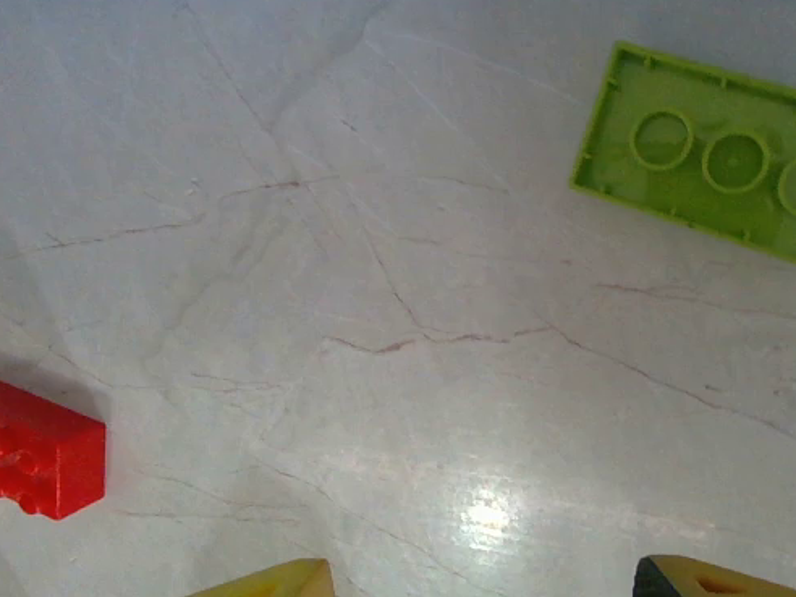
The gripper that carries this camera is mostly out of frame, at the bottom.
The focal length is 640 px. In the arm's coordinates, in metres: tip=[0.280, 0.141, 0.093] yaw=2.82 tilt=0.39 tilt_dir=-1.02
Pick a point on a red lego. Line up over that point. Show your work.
Red lego: pixel (34, 452)
Going straight down, the gripper lands at: (575, 423)
Error right in the picture ≈ -0.179 m
Error up in the picture ≈ -0.021 m
Picture right, in the arm's axes = (cos(yaw), sin(yaw)) = (cos(2.82), sin(2.82)) = (-0.949, 0.316)
Picture up, in the arm's axes = (-sin(yaw), cos(yaw)) = (-0.316, -0.949)
Move = error right * picture right + error up * picture up = -0.179 * (-0.949, 0.316) + (-0.021) * (-0.316, -0.949) = (0.177, -0.037) m
New position = tip + move = (0.280, 0.141) + (0.177, -0.037) = (0.457, 0.104) m
Length of the move = sqrt(0.177^2 + (-0.037)^2) = 0.181 m
Lined up before moving (within 0.02 m)? 0.181 >= 0.02, so no
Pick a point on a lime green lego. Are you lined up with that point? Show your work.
Lime green lego: pixel (785, 172)
Going straight down, the gripper lands at: (575, 423)
Error right in the picture ≈ 0.045 m
Error up in the picture ≈ 0.062 m
Picture right, in the arm's axes = (cos(yaw), sin(yaw)) = (cos(2.82), sin(2.82)) = (-0.949, 0.316)
Picture up, in the arm's axes = (-sin(yaw), cos(yaw)) = (-0.316, -0.949)
Move = error right * picture right + error up * picture up = 0.045 * (-0.949, 0.316) + 0.062 * (-0.316, -0.949) = (-0.062, -0.045) m
New position = tip + move = (0.280, 0.141) + (-0.062, -0.045) = (0.218, 0.096) m
Length of the move = sqrt((-0.062)^2 + (-0.045)^2) = 0.077 m
Lined up (within 0.02 m)? 0.077 >= 0.02, so no
